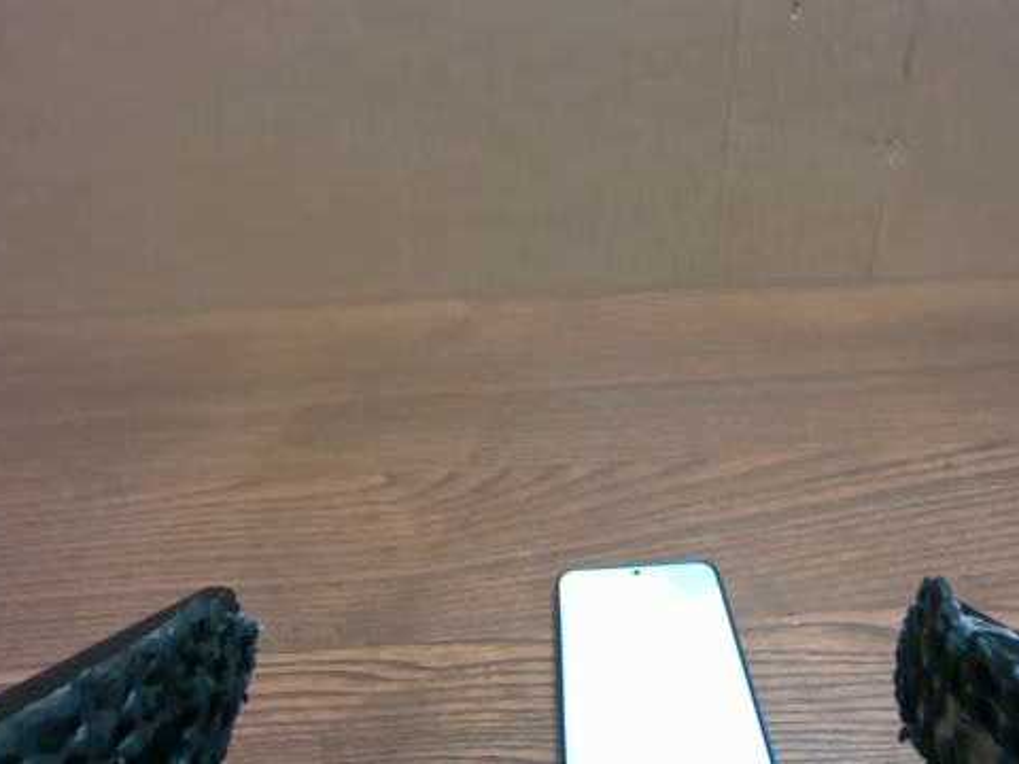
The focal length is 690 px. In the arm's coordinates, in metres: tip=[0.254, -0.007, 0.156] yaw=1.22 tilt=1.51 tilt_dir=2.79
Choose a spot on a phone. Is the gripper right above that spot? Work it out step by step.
Phone: pixel (657, 688)
Where the gripper would land: below the picture
Error right in the picture: about 0.029 m
Error up in the picture: about 0.110 m
Picture right, in the arm's axes = (cos(yaw), sin(yaw)) = (cos(1.22), sin(1.22)) = (0.344, 0.939)
Picture up, in the arm's axes = (-sin(yaw), cos(yaw)) = (-0.939, 0.344)
Move = error right * picture right + error up * picture up = 0.029 * (0.344, 0.939) + 0.110 * (-0.939, 0.344) = (-0.093, 0.065) m
New position = tip + move = (0.254, -0.007) + (-0.093, 0.065) = (0.161, 0.058) m
Distance to move = sqrt((-0.093)^2 + 0.065^2) = 0.113 m
Lined up (within 0.02 m)? 0.113 >= 0.02, so no
